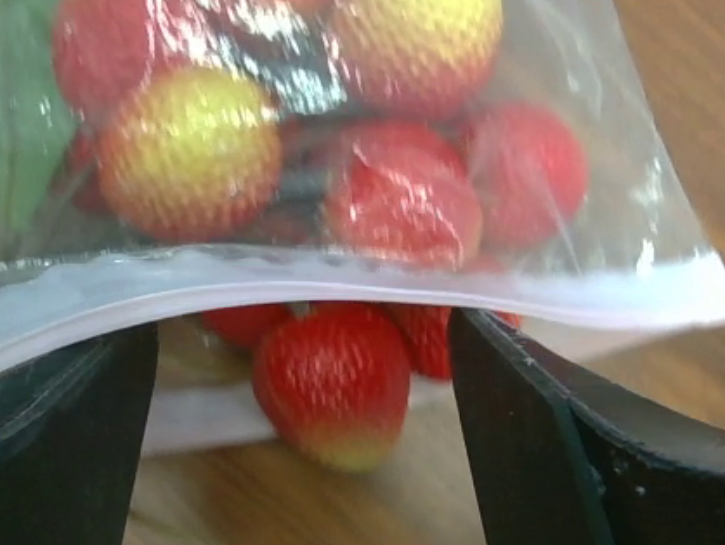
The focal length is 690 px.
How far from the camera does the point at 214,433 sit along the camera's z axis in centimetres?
20.1

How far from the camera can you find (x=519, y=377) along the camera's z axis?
10.3cm

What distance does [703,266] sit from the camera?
0.182m

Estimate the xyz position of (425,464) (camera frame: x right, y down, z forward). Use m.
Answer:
(0.018, 0.057, 0.209)

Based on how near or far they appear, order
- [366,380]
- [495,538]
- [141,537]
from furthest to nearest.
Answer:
1. [141,537]
2. [366,380]
3. [495,538]

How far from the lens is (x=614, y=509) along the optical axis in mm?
74

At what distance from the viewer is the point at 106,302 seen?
0.412 ft

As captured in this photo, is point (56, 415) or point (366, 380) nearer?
point (56, 415)

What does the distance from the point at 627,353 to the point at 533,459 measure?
134mm

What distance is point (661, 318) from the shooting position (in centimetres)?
17.2

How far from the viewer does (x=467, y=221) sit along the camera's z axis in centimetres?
15.1

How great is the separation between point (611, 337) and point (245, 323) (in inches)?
4.49

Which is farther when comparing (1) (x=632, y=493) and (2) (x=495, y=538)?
(2) (x=495, y=538)

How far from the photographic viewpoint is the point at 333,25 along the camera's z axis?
0.147 metres

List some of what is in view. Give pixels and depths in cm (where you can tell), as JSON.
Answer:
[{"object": "green leaf", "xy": [0, 70]}, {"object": "strawberry", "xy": [333, 389], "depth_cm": 16.1}]

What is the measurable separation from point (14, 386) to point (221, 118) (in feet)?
0.221

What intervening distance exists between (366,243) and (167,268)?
4.1cm

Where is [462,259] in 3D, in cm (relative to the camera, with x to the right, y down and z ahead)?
(2.2, -0.3, 15.3)
